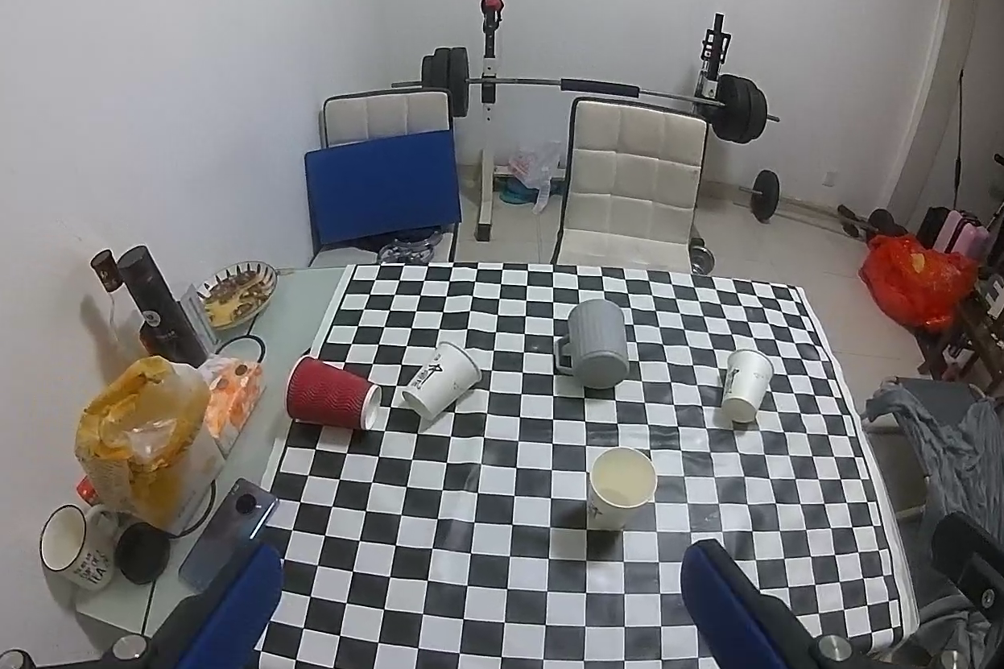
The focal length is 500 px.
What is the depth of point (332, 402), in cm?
61.2
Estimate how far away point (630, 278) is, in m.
0.847
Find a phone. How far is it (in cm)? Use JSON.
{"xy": [235, 526], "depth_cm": 56.2}
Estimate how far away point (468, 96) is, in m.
1.912
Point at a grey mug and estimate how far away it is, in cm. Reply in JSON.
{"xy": [593, 351], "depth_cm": 64.2}
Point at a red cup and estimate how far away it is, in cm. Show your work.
Location: (324, 394)
Opposite edges: (324, 424), (343, 369)
Size in the image = √((343 − 324)² + (424 − 369)²) = 58 px
Physical size ≈ 7.5 cm
Distance from the camera = focal length × physical size ÷ size in the image = 500 × 7.5 ÷ 58 = 64.7 cm
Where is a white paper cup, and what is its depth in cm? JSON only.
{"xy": [749, 369], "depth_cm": 63.4}
